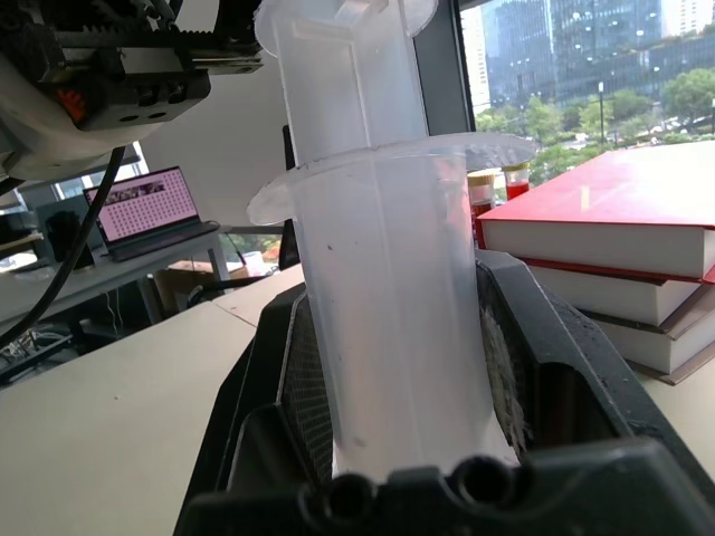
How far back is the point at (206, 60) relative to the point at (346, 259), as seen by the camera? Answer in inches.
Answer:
The range offset of the point at (206, 60) beyond the point at (346, 259) is 2.4 inches.
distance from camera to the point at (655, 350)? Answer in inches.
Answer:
The z-distance from the camera to the point at (655, 350) is 11.8 inches.
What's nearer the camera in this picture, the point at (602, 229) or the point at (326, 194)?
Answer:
Of the point at (602, 229) and the point at (326, 194), the shallower in depth is the point at (326, 194).
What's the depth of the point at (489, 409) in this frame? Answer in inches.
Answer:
The range from the camera to the point at (489, 409) is 3.4 inches.
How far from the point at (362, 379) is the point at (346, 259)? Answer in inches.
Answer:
The segment joining the point at (346, 259) and the point at (362, 379) has a length of 0.9 inches.
